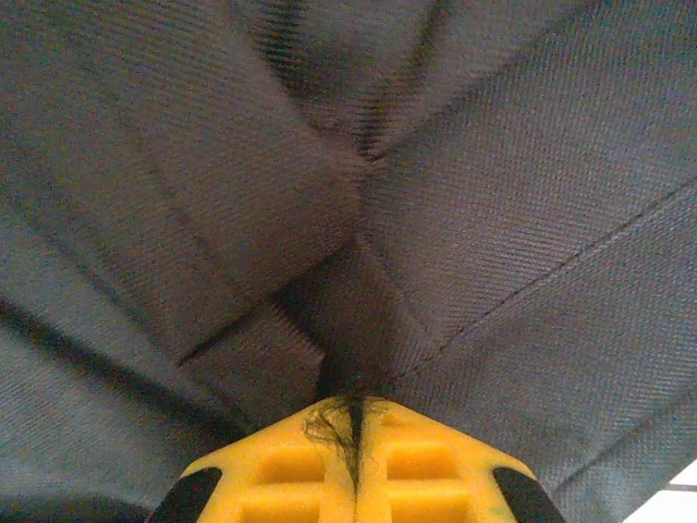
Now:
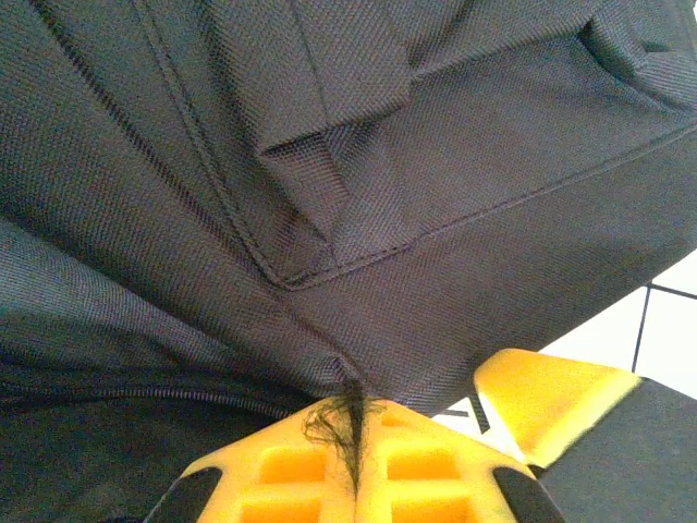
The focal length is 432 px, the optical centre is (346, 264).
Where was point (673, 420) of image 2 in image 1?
out of view
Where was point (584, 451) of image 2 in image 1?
out of view
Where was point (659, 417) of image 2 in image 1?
out of view
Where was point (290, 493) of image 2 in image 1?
on the gripper
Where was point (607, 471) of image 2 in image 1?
out of view
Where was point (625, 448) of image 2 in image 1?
out of view
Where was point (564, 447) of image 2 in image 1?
out of view
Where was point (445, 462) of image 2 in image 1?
on the gripper
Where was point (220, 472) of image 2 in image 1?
on the gripper
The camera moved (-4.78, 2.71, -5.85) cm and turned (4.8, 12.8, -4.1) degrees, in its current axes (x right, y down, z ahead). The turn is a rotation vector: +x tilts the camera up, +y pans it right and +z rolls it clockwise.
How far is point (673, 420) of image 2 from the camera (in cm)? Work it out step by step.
In image 1: out of view, so can't triangulate
Depth ≈ 9.3 cm
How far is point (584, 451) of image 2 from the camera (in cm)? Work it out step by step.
In image 1: out of view, so can't triangulate
Depth ≈ 9.3 cm
